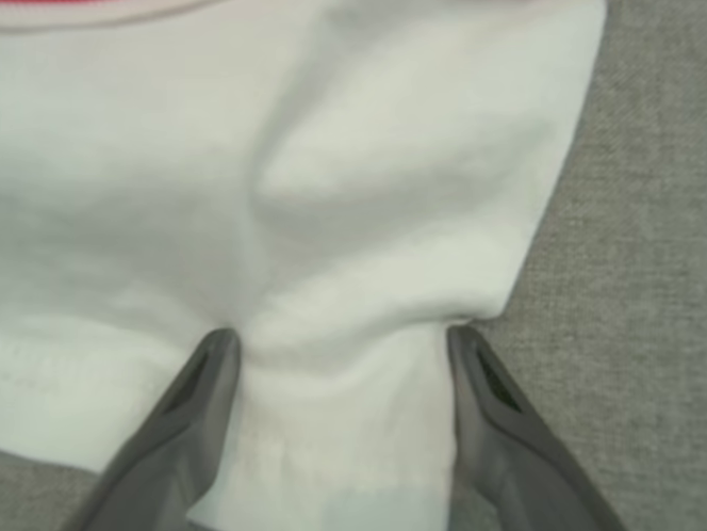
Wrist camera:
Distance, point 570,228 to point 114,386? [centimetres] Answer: 8.5
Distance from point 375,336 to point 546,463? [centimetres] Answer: 3.3
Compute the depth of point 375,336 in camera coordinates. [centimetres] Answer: 9.2
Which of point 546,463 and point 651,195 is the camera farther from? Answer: point 651,195
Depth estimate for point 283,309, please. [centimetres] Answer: 9.2
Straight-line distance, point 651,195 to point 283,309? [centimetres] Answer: 6.8
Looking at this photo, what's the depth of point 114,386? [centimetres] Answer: 8.8
